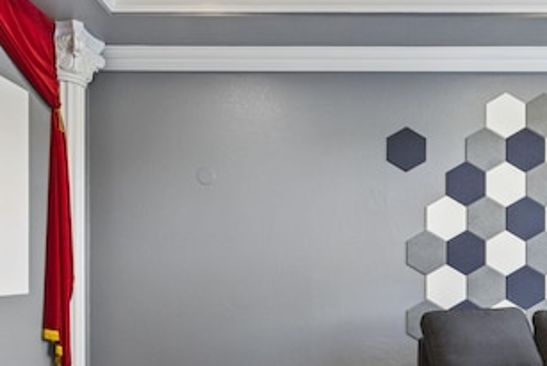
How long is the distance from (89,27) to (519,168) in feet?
9.60

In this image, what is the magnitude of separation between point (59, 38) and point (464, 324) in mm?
2901

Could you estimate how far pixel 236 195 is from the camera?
387cm

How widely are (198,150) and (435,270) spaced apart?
1.81 m

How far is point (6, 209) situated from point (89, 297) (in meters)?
1.09

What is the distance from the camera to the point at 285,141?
3.89m

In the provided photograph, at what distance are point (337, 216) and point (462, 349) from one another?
134cm

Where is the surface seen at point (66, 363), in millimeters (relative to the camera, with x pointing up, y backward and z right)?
(-1082, -3353, -1219)

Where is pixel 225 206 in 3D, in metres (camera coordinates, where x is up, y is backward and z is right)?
(-0.17, -3.87, -0.31)

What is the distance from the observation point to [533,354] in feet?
8.90

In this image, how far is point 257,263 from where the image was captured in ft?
12.4

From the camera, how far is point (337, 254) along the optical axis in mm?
3746

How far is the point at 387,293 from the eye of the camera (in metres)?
3.66

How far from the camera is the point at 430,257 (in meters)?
3.67

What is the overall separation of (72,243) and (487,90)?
2.88m

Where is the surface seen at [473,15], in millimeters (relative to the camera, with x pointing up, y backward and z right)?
(956, -3272, 1165)

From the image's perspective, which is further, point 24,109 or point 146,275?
point 146,275

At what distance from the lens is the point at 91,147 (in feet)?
13.2

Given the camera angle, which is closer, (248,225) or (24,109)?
(24,109)

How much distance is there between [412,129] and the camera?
3.82m
